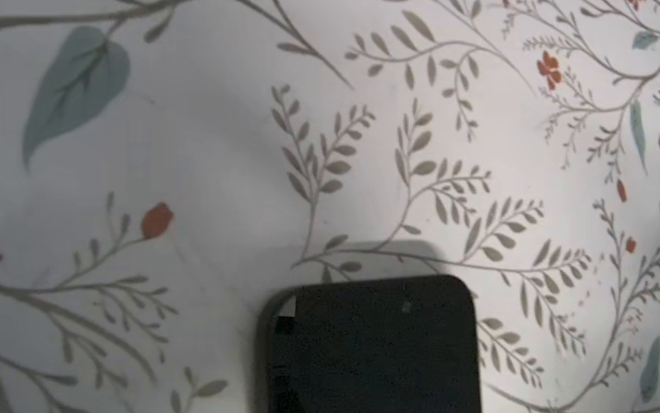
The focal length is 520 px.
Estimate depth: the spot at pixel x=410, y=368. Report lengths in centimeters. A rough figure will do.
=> 14 centimeters from the camera.
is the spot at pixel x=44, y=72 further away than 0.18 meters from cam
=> no
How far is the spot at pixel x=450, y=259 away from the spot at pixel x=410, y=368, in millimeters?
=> 41 millimeters or so.
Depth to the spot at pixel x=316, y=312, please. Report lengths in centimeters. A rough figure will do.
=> Approximately 13 centimeters.
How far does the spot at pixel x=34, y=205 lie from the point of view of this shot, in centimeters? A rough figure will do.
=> Looks like 10 centimeters.
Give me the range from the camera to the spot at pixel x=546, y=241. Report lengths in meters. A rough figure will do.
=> It's about 0.20 meters away.
